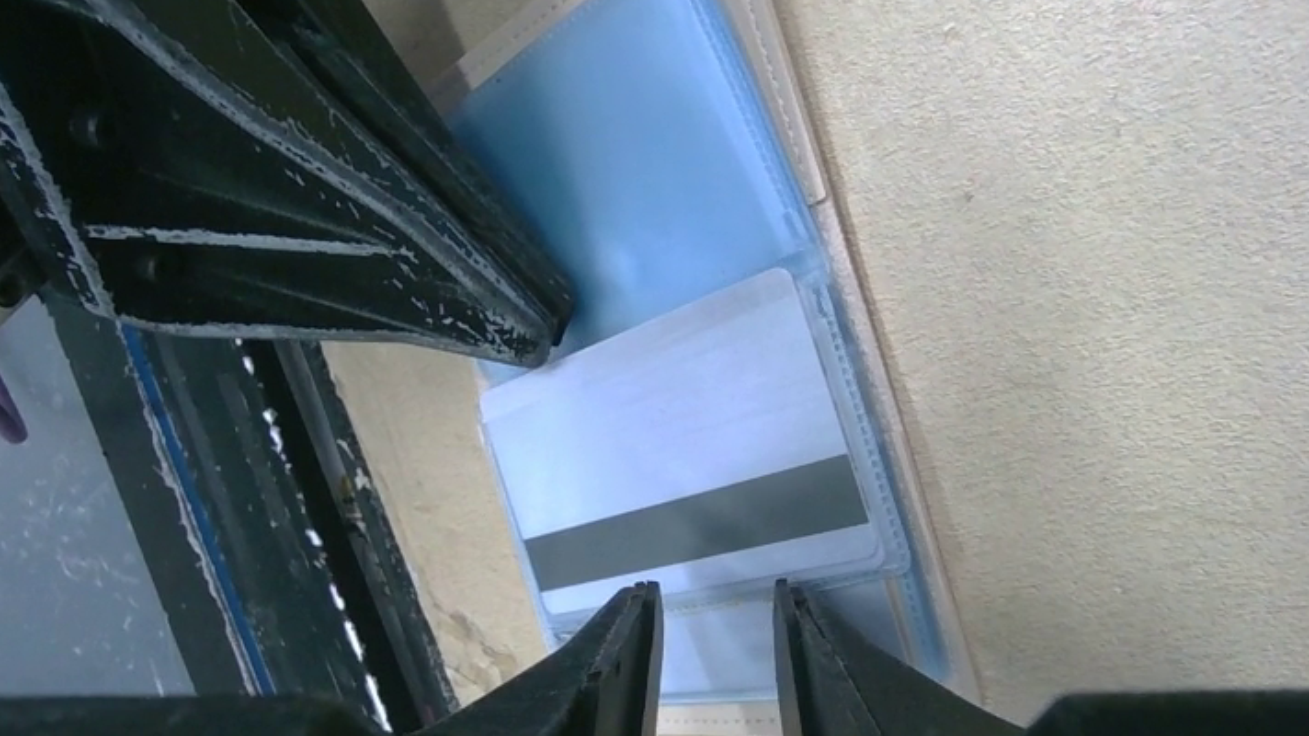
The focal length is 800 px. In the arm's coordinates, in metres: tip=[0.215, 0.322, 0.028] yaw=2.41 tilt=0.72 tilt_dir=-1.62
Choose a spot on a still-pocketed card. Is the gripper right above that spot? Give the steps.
Still-pocketed card: at (673, 437)
Spot straight below the gripper: (750, 547)
Error right in the picture ≈ -0.019 m
Error up in the picture ≈ 0.019 m
Picture right, in the arm's axes = (cos(yaw), sin(yaw)) = (cos(2.41), sin(2.41)) = (-0.744, 0.668)
Picture up, in the arm's axes = (-sin(yaw), cos(yaw)) = (-0.668, -0.744)
Move = error right · picture right + error up · picture up = -0.019 · (-0.744, 0.668) + 0.019 · (-0.668, -0.744) = (0.001, -0.027) m
Goal = tip + move = (0.215, 0.322) + (0.001, -0.027) = (0.216, 0.295) m
Distance to move = √(0.001² + (-0.027)²) = 0.027 m
Lined up (within 0.02 m)? 0.027 ≥ 0.02, so no
